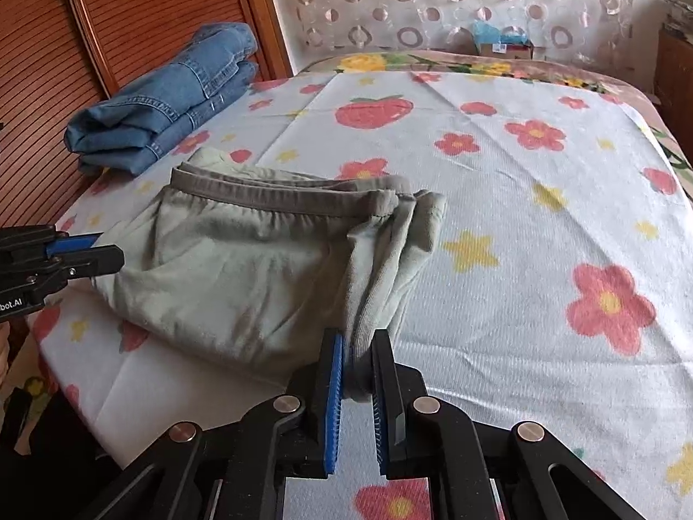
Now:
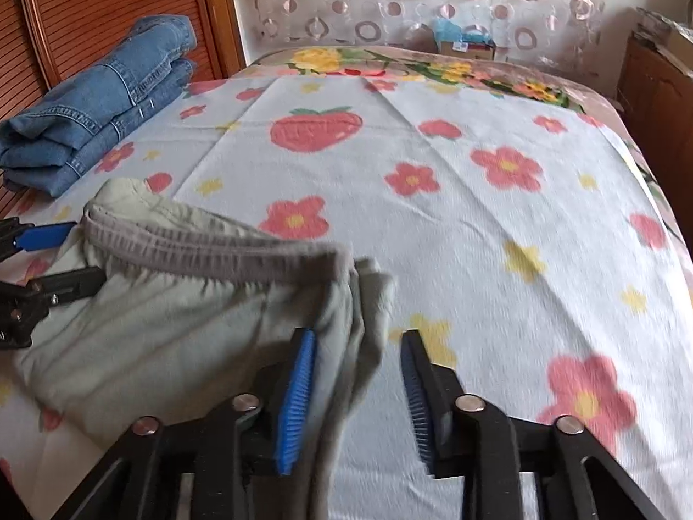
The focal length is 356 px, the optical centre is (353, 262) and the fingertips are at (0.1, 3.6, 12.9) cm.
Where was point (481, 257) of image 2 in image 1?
[514, 195]
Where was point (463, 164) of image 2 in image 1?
[498, 133]
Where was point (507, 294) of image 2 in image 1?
[536, 219]
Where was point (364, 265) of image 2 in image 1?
[420, 194]
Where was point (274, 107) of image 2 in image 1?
[335, 97]
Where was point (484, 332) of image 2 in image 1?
[519, 244]
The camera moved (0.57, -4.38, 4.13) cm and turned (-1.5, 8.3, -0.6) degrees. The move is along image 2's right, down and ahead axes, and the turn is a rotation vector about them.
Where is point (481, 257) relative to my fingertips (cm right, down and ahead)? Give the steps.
Match in image 1: (514, 195)
Lens distortion: too large to triangulate
Depth ≈ 17.3 cm
Right of the camera ≈ 6.5 cm
Down from the camera ≈ -0.3 cm
From the fingertips = (right, down, depth) − fingertips = (6.5, -0.3, 17.3) − (0.1, 3.6, 12.9) = (6.4, -3.9, 4.4) cm
Between the fingers? no
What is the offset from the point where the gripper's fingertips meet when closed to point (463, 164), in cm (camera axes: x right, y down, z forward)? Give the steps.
Match in image 1: (498, 133)
Lens distortion: too large to triangulate
Depth ≈ 22.4 cm
Right of the camera ≈ 7.4 cm
Down from the camera ≈ -6.6 cm
From the fingertips = (right, down, depth) − fingertips = (7.4, -6.6, 22.4) − (0.1, 3.6, 12.9) = (7.3, -10.2, 9.5) cm
Between the fingers? no
